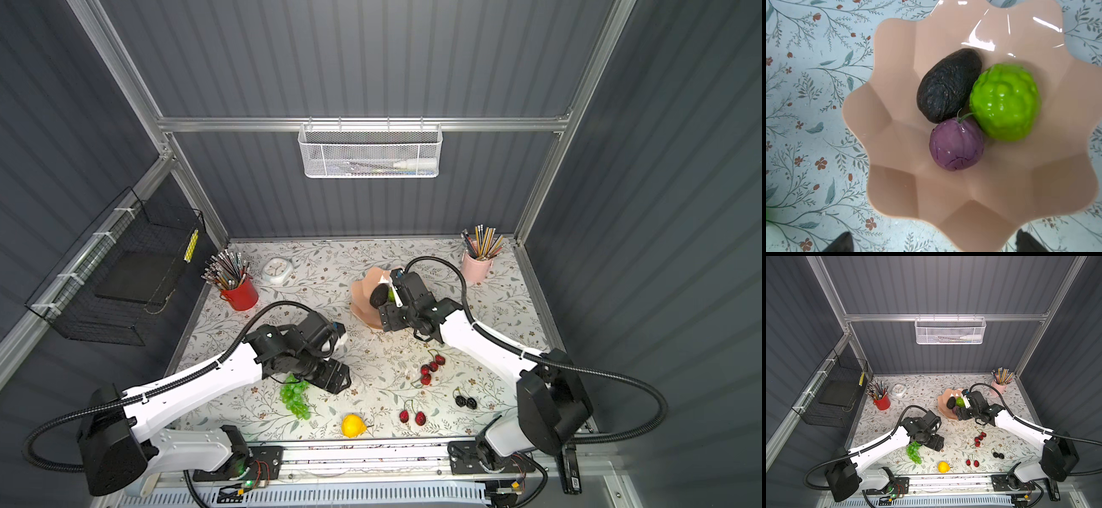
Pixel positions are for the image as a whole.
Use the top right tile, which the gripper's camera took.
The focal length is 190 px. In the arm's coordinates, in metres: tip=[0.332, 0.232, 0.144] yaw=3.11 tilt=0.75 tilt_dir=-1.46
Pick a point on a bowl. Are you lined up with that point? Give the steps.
Bowl: at (898, 136)
Going straight down, the gripper lands at: (946, 219)
Offset right in the picture ≈ -0.056 m
Offset up in the picture ≈ 0.083 m
Picture right, in the arm's axes = (cos(yaw), sin(yaw)) = (cos(3.11), sin(3.11)) = (-1.000, 0.032)
Picture up, in the arm's axes = (-sin(yaw), cos(yaw)) = (-0.032, -1.000)
Move = offset right · picture right + offset up · picture up = -0.056 · (-1.000, 0.032) + 0.083 · (-0.032, -1.000) = (0.053, -0.085) m
Target = tip + move = (0.332, 0.232) + (0.053, -0.085) = (0.385, 0.147) m
Distance to move = √(0.053² + (-0.085)²) = 0.100 m
Lined up (within 0.02 m)? 0.100 ≥ 0.02, so no
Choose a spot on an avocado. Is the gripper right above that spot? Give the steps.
Avocado: at (948, 86)
Going straight down, the gripper lands at: (946, 219)
Offset right in the picture ≈ 0.006 m
Offset up in the picture ≈ 0.123 m
Picture right, in the arm's axes = (cos(yaw), sin(yaw)) = (cos(3.11), sin(3.11)) = (-1.000, 0.032)
Picture up, in the arm's axes = (-sin(yaw), cos(yaw)) = (-0.032, -1.000)
Move = offset right · picture right + offset up · picture up = 0.006 · (-1.000, 0.032) + 0.123 · (-0.032, -1.000) = (-0.010, -0.123) m
Target = tip + move = (0.332, 0.232) + (-0.010, -0.123) = (0.322, 0.109) m
Distance to move = √((-0.010)² + (-0.123)²) = 0.123 m
Lined up (within 0.02 m)? 0.123 ≥ 0.02, so no
